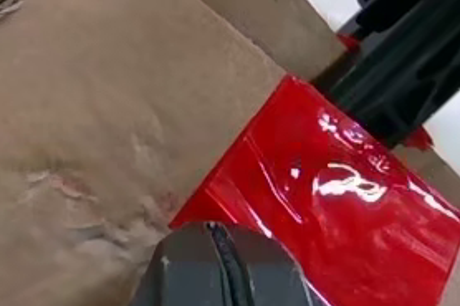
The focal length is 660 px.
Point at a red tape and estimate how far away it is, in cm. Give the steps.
Position in the image: (306, 179)
Edges: (232, 148), (437, 301)
Size in pixels = √((437 - 232)² + (301 - 148)²) = 256 px
Actual size ≈ 4.6 cm
Distance = focal length × actual size / size in pixels = 660 × 4.6 / 256 = 11.9 cm
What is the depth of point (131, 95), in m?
0.118
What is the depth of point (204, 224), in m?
0.097
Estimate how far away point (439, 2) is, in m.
0.149
